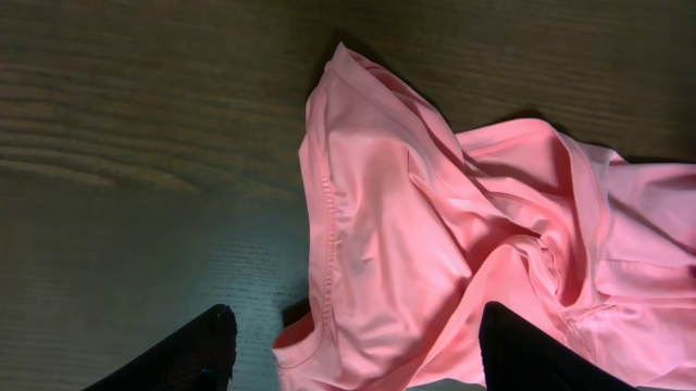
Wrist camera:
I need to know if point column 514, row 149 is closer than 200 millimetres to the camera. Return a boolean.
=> false
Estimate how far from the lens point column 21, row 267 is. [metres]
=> approx. 0.257 metres
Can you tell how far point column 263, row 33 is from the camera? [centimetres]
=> approx. 26.2 centimetres
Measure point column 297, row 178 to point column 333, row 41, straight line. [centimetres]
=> approx. 10.8 centimetres
